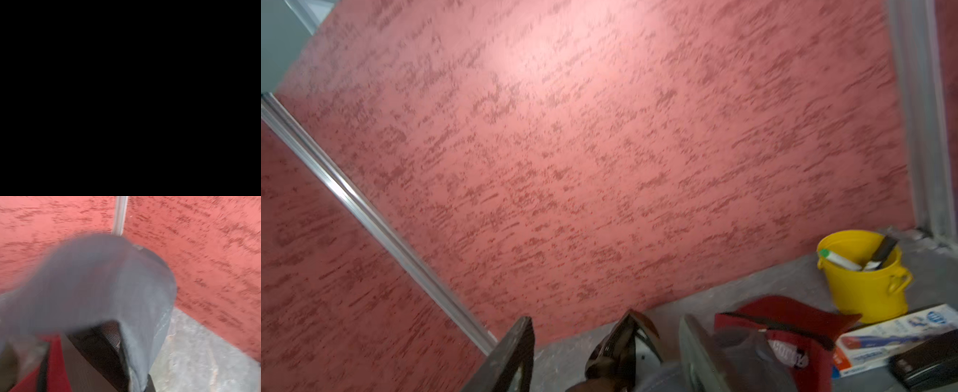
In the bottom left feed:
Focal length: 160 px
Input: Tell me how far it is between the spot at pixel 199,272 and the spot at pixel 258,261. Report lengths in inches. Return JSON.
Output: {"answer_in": 7}
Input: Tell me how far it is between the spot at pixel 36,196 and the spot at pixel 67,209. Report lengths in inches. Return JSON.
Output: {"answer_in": 4}
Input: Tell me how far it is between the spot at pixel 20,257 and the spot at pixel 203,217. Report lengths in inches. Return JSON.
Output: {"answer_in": 22}
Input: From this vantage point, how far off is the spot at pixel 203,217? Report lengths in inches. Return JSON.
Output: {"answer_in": 19}
